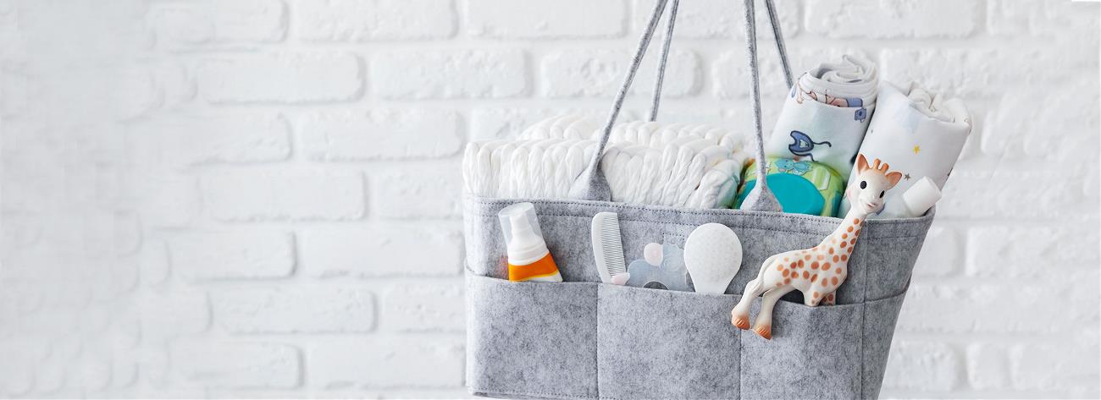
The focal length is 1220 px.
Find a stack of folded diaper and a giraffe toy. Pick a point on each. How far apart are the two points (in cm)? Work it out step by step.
Stack of folded diaper: pixel (622, 162), depth ≈ 106.2 cm
Giraffe toy: pixel (821, 257), depth ≈ 100.4 cm
Offset in the image plane ≈ 17.9 cm
Depth offset = 106.2 − 100.4 = 5.8 cm
Total distance = √(offset in the image plane² + depth offset²) = √(17.9² + 5.8²) = 18.8 cm
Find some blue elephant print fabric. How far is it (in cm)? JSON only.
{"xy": [827, 114], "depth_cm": 105.0}
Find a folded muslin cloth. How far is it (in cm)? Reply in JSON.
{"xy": [916, 135], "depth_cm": 100.5}
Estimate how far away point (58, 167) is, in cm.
152.0
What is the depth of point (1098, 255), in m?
1.422
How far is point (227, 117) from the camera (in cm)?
149.7
